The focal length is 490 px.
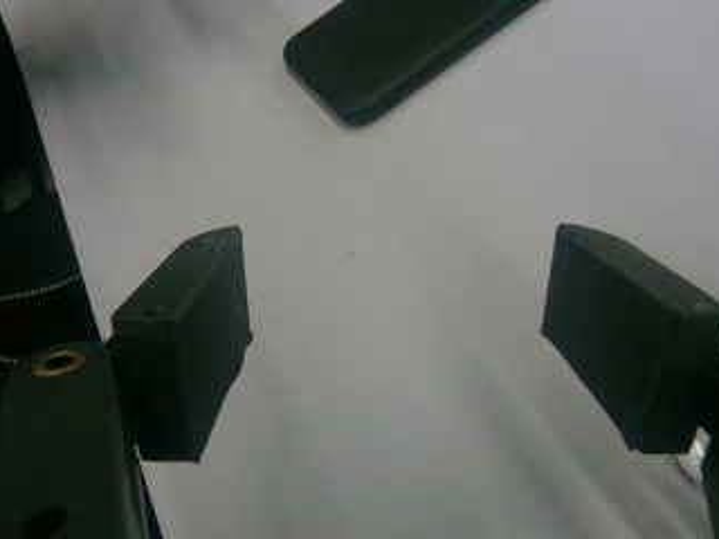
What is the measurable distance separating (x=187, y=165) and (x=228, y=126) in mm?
29

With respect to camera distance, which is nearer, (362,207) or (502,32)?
(362,207)

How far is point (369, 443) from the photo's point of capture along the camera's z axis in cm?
16.3

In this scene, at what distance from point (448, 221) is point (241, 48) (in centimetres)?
17.9

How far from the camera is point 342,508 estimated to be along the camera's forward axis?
157 millimetres

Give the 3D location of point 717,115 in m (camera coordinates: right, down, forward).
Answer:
(0.132, -0.057, 0.178)

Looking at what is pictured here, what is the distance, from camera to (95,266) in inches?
9.53

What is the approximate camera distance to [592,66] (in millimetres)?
205

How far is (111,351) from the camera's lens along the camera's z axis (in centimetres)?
7.2

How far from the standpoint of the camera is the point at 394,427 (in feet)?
0.535

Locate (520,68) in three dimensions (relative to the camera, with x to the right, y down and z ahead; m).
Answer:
(0.072, -0.090, 0.216)

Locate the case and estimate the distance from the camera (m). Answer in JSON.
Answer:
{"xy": [394, 43], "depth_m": 0.233}

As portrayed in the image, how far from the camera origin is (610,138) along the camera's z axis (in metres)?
0.187

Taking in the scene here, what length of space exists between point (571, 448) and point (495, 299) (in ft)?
0.174

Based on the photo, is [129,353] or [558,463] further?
[558,463]

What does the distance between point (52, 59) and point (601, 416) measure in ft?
1.337

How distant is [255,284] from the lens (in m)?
0.208

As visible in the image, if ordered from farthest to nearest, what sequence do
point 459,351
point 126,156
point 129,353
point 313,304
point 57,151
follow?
point 57,151 → point 126,156 → point 313,304 → point 459,351 → point 129,353
